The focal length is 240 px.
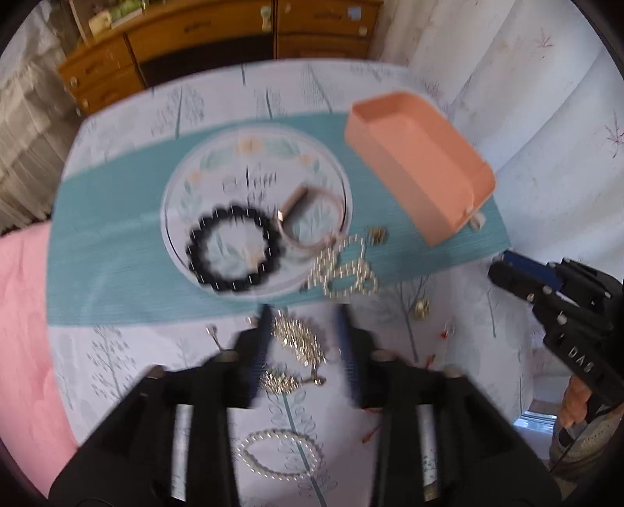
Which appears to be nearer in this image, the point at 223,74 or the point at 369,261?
the point at 369,261

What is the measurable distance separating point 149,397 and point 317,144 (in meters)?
0.279

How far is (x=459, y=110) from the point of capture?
38.5 centimetres

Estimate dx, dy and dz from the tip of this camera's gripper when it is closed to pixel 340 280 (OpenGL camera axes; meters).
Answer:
(0.031, 0.003, -0.087)

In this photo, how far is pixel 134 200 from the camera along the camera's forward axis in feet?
0.745

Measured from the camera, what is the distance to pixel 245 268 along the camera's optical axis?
21.5 cm

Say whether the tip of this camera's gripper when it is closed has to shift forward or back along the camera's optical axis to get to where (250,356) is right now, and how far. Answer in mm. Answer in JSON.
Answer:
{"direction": "back", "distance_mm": 49}

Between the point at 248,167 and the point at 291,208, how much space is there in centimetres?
7.8

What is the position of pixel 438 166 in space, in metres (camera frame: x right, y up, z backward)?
(0.177, 0.106, -0.272)

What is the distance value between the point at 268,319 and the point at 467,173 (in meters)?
0.314

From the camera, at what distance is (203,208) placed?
23.0 centimetres

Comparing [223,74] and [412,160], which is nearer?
[412,160]

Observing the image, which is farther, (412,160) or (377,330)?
(412,160)

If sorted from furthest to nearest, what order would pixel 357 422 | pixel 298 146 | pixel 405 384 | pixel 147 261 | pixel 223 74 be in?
1. pixel 223 74
2. pixel 298 146
3. pixel 147 261
4. pixel 357 422
5. pixel 405 384

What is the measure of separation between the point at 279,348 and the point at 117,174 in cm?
29.8

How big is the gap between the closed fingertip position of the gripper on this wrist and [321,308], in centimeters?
8.3

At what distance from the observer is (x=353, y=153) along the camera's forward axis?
0.872 ft

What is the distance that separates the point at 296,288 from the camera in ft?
0.699

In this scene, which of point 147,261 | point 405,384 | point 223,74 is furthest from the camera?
point 223,74

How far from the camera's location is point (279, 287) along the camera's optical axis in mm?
212

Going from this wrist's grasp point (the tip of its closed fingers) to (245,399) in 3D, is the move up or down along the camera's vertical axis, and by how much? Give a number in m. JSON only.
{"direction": "down", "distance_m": 0.017}

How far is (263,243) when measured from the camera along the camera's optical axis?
22.3cm

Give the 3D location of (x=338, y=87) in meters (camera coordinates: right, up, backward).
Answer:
(0.049, 0.243, -0.308)

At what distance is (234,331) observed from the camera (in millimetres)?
197

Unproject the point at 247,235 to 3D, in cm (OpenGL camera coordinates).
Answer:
(-5.6, 1.0, -22.5)

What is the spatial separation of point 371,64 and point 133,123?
431mm

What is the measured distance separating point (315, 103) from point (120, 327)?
36.5 cm
